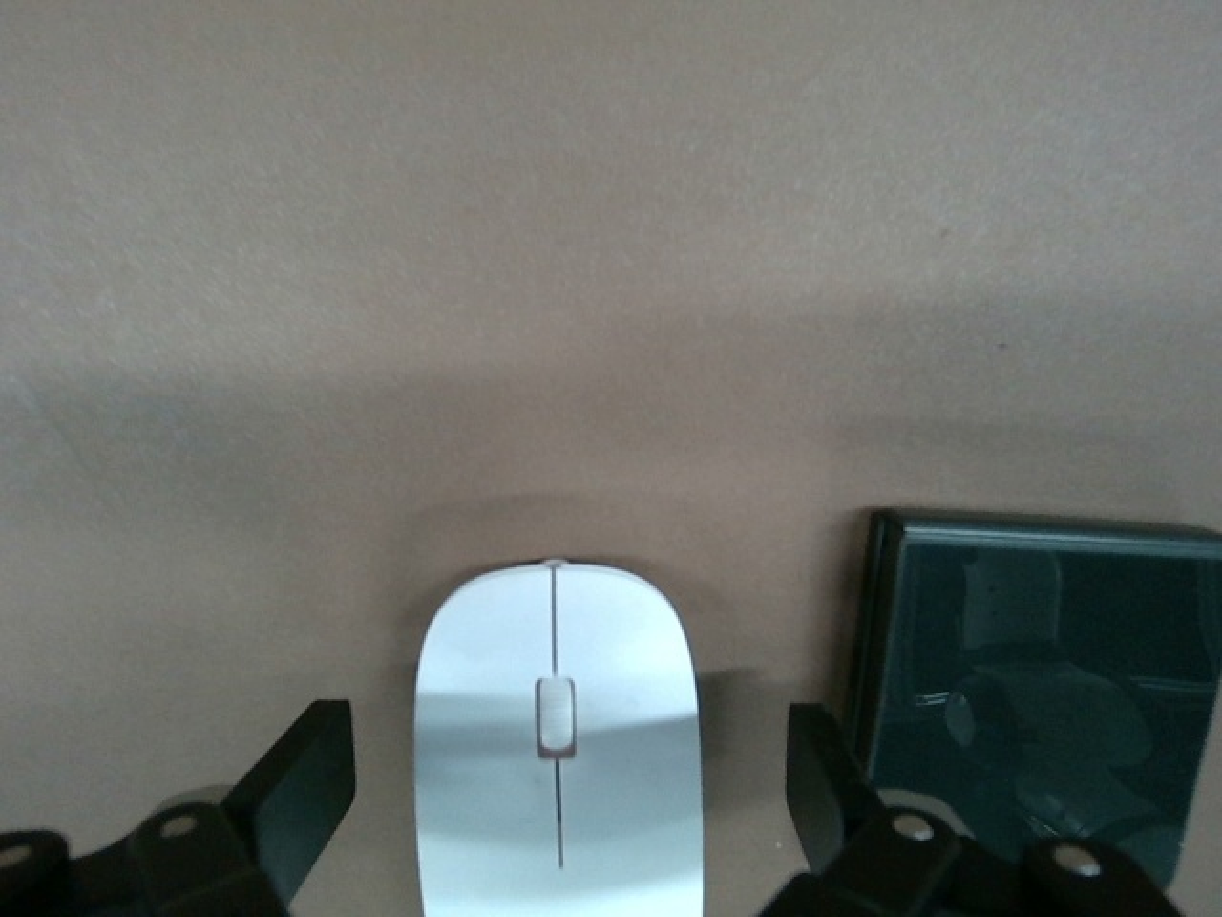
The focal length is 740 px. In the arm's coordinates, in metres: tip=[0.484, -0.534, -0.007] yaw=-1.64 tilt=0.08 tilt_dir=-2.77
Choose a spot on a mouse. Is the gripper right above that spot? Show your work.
Mouse: at (558, 707)
Where the gripper would land: (570, 746)
Offset right in the image ≈ -0.001 m
Offset up in the image ≈ 0.021 m
Image right, in the arm's axes = (cos(yaw), sin(yaw)) = (cos(-1.64), sin(-1.64)) = (-0.069, -0.998)
Image up, in the arm's axes = (-sin(yaw), cos(yaw)) = (0.998, -0.069)
Move = offset right × image right + offset up × image up = -0.001 × (-0.069, -0.998) + 0.021 × (0.998, -0.069) = (0.021, 0.000) m
Goal = tip + move = (0.484, -0.534) + (0.021, 0.000) = (0.505, -0.534) m
Distance to move = √(0.021² + 0.000²) = 0.021 m
Lined up (within 0.02 m)? 0.021 ≥ 0.02, so no
